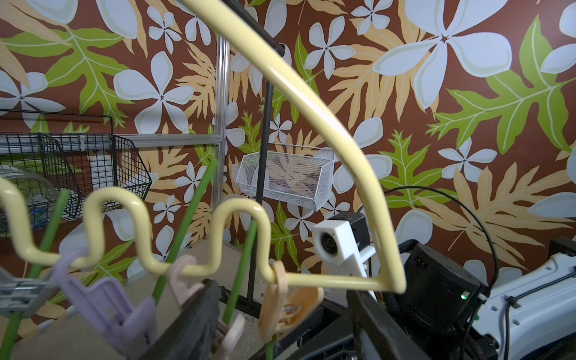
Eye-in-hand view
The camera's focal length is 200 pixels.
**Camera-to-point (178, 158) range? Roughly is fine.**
approx. 673 millimetres

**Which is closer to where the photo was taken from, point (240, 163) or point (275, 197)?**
point (275, 197)

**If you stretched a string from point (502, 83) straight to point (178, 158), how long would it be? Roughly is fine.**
approx. 859 millimetres

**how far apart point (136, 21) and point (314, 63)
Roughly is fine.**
approx. 458 millimetres

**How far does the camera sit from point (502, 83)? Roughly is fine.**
approx. 421 millimetres

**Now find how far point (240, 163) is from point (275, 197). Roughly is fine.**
approx. 269 millimetres

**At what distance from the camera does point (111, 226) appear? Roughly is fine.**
approx. 542 millimetres

